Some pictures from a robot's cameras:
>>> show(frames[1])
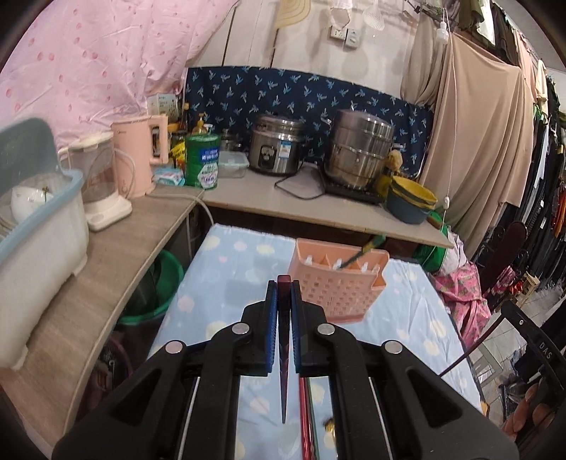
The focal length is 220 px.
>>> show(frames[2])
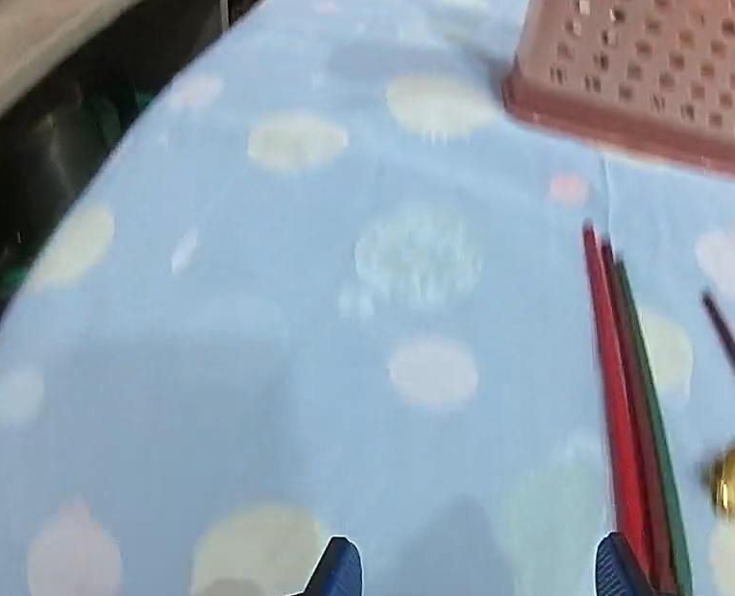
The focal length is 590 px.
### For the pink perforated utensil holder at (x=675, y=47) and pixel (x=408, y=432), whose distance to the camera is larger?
Farther: the pink perforated utensil holder at (x=675, y=47)

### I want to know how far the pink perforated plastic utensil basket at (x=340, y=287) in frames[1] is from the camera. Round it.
34 cm, roughly.

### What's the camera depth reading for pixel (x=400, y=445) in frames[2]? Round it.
Around 18 cm.

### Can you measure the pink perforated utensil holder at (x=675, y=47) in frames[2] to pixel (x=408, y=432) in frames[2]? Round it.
Around 24 cm.

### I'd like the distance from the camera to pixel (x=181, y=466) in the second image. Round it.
Estimated at 17 cm.

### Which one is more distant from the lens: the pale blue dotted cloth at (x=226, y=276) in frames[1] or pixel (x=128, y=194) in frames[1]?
It's pixel (x=128, y=194) in frames[1].

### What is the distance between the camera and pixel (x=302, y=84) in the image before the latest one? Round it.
It's roughly 95 cm from the lens.

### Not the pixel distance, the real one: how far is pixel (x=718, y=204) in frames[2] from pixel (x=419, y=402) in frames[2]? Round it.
Roughly 21 cm in a straight line.

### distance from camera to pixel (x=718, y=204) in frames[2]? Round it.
Estimated at 28 cm.

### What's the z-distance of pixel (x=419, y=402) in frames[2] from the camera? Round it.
Maybe 19 cm.

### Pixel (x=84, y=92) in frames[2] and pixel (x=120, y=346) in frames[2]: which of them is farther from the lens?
It's pixel (x=84, y=92) in frames[2].

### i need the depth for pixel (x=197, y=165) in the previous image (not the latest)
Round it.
Approximately 66 cm.

